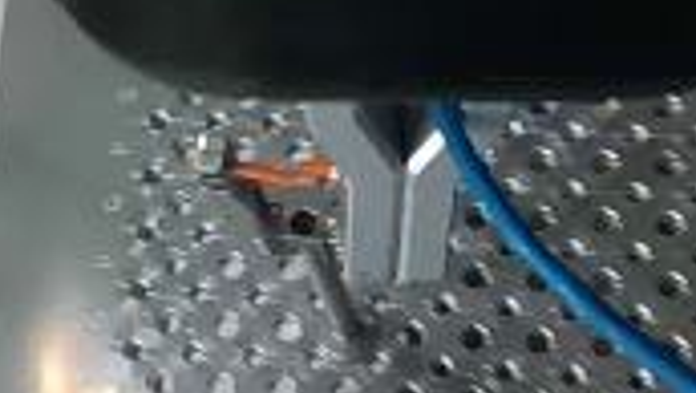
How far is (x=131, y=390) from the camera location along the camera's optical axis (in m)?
0.394

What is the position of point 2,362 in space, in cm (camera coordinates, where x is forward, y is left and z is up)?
(40.1, 11.3, -5.4)

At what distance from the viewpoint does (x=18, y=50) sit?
1.428 feet

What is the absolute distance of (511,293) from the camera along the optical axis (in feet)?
1.287

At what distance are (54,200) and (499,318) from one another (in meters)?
0.155

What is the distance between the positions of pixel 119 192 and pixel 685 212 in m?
0.186

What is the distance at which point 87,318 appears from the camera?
403 mm

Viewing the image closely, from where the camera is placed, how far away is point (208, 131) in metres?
0.418

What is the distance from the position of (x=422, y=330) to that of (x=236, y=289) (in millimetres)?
62

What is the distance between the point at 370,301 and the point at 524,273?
5.0cm

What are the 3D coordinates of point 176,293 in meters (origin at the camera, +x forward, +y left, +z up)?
(0.403, 0.057, -0.032)

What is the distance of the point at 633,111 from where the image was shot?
408mm

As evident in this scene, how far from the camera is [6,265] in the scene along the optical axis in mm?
411

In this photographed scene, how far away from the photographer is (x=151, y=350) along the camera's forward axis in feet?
1.306

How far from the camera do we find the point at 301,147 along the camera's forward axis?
1.364 ft

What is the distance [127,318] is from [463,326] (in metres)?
0.109

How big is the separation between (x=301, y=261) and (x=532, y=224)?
76 mm

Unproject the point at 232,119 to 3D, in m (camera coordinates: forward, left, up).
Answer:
(0.421, 0.040, 0.026)
